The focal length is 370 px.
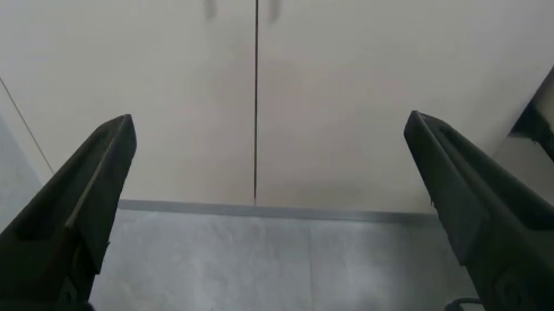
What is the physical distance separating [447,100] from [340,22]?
0.692 feet

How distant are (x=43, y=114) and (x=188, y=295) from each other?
425 mm

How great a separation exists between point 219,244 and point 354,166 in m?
0.33

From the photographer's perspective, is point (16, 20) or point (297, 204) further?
point (297, 204)

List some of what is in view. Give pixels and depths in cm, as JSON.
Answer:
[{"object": "floor", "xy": [259, 274], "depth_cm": 74.2}, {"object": "closed cabinet doors", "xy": [360, 70], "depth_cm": 51.1}]

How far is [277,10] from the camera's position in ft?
1.46

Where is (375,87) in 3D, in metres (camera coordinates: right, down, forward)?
(0.140, -0.098, 0.532)

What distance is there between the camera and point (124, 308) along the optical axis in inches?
26.84

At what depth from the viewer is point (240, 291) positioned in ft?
2.36

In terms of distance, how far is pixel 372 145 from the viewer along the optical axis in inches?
24.15

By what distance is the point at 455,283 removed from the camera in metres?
0.76

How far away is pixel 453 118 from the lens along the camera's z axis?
576 millimetres

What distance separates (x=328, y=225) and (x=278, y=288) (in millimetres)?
180

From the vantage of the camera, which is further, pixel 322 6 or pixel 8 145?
pixel 8 145

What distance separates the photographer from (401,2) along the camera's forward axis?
1.453 feet

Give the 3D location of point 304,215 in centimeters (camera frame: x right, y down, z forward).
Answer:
(5.8, 13.1, 81.4)

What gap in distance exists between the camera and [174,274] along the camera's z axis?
2.391 feet

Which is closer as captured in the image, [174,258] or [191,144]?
[191,144]
